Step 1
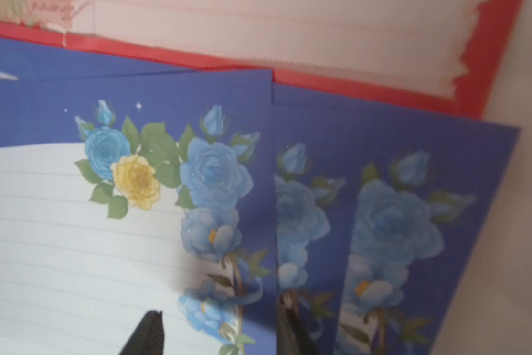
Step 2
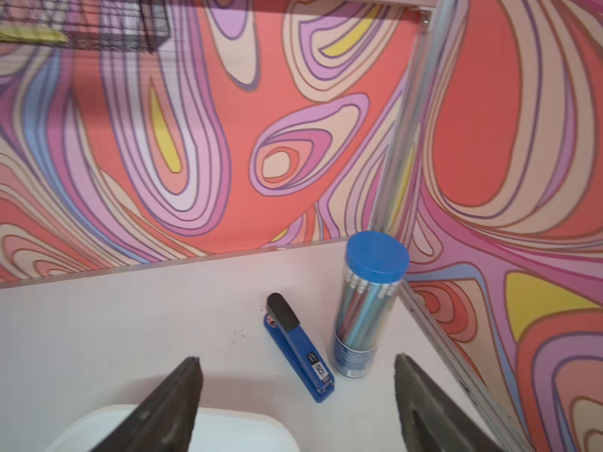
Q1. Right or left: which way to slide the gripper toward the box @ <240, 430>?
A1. left

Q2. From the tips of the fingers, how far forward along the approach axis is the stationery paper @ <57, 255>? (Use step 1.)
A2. approx. 1.1 inches

